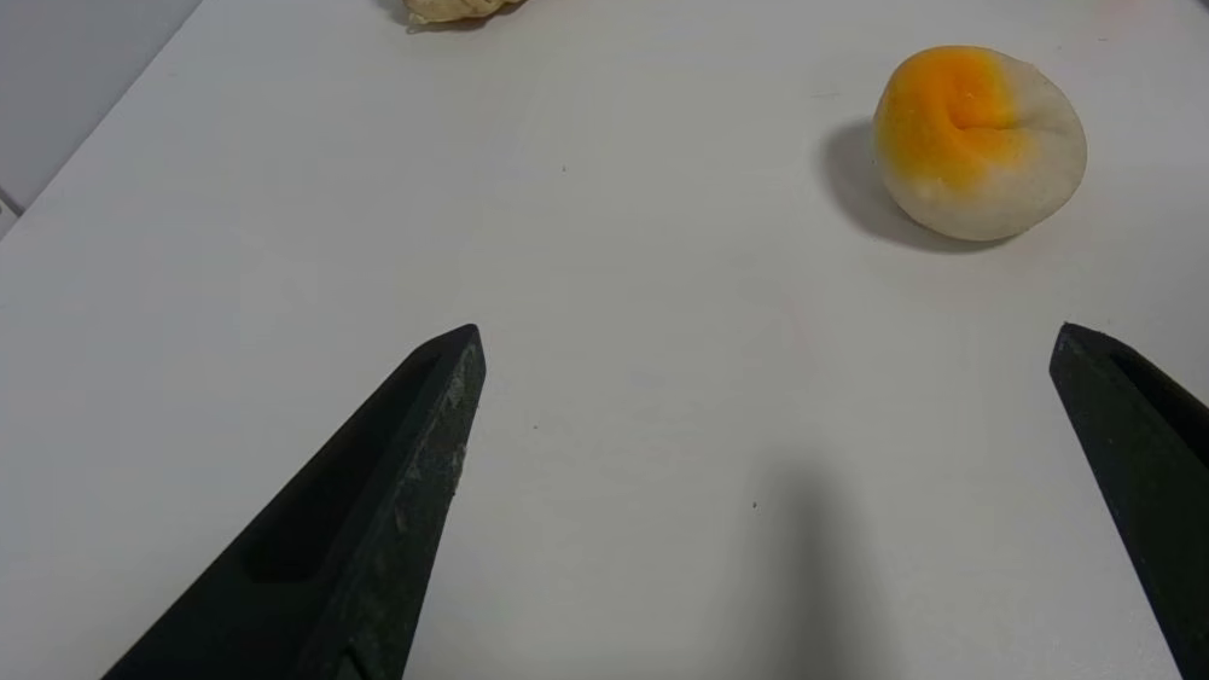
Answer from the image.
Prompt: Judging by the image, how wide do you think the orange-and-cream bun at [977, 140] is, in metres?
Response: 0.063 m

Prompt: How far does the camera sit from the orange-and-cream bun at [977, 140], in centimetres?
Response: 22.0 cm

